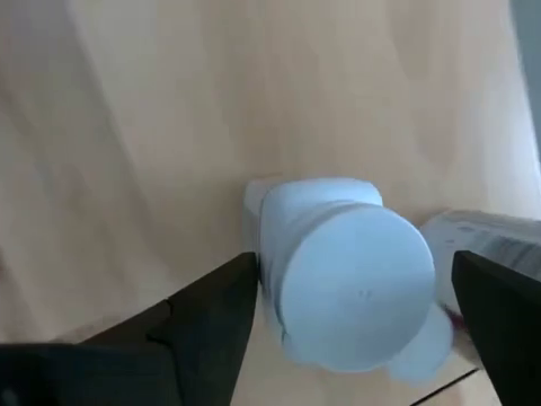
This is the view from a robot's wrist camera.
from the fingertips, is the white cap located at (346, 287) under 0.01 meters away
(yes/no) no
